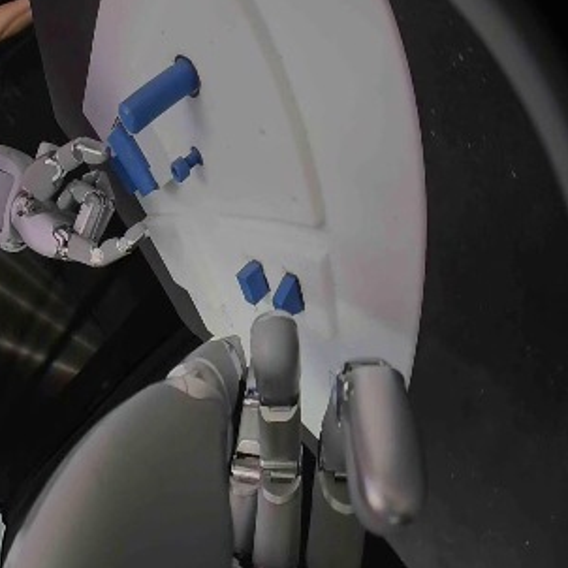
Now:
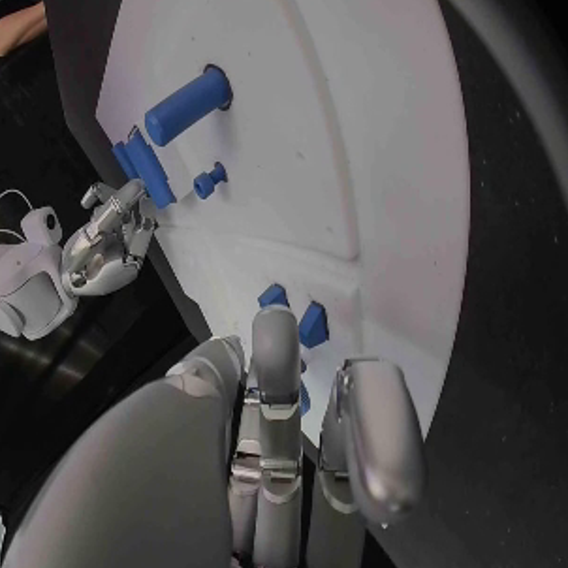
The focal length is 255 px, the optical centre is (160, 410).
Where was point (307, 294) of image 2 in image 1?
[281, 266]
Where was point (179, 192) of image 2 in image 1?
[161, 179]
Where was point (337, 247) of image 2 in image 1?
[303, 215]
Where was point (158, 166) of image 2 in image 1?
[140, 154]
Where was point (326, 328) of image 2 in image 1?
[300, 297]
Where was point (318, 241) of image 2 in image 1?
[286, 212]
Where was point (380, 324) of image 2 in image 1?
[351, 287]
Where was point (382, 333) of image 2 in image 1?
[354, 296]
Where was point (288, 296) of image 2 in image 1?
[265, 270]
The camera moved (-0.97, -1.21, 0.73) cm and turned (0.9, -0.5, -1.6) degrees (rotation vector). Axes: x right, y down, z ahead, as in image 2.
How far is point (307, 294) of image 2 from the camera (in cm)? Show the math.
In image 1: (281, 266)
Lens distortion: too large to triangulate
Depth by eye ≈ 13.6 cm
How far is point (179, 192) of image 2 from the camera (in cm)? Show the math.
In image 1: (161, 179)
Lens distortion: too large to triangulate
Depth by eye ≈ 19.3 cm
